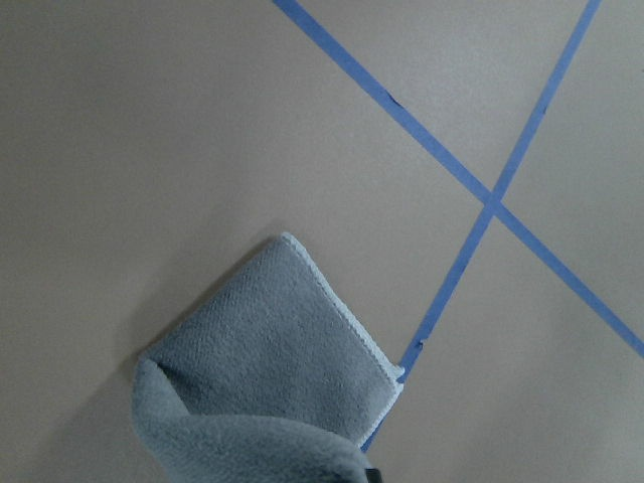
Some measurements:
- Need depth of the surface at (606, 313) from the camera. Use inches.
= 14.3
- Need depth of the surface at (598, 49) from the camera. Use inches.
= 13.9
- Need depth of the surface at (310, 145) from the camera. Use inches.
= 10.2
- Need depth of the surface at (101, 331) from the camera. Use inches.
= 8.6
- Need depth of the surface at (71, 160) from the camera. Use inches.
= 8.3
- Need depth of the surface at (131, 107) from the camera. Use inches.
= 8.7
